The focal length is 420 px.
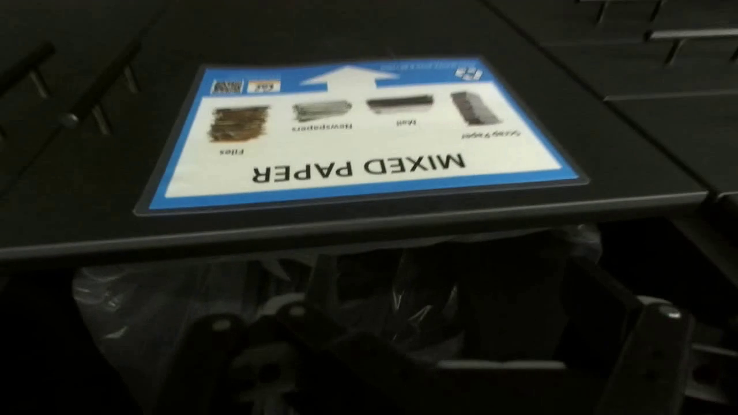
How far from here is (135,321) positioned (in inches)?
13.03

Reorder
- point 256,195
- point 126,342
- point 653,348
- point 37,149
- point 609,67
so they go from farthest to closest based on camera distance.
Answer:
point 609,67 → point 126,342 → point 37,149 → point 256,195 → point 653,348

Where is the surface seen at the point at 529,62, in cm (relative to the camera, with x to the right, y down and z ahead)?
(16.8, -15.6, 44.6)

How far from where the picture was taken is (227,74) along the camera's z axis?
0.412 m

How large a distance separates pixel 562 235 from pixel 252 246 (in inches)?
8.89

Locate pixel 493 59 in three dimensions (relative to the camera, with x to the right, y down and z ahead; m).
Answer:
(0.131, -0.160, 0.451)

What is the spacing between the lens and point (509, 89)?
0.395 m

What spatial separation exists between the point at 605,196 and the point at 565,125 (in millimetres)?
92

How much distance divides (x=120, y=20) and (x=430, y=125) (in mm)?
456

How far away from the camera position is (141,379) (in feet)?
1.189

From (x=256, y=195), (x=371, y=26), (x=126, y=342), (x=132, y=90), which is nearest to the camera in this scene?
(x=256, y=195)

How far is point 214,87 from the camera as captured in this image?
0.389m

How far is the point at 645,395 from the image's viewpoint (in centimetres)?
7.7

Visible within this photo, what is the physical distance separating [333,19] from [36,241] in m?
0.437

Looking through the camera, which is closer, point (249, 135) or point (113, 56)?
point (249, 135)

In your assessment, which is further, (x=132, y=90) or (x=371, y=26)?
(x=371, y=26)

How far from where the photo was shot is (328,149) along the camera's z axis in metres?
0.311

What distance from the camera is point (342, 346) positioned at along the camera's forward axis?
0.093 metres

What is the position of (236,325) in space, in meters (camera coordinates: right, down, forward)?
(-0.034, 0.029, 0.107)

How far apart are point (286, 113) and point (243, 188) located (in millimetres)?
102

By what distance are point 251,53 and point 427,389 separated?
45.1 cm

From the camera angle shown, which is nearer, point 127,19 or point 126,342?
point 126,342

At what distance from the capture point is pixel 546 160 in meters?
0.304
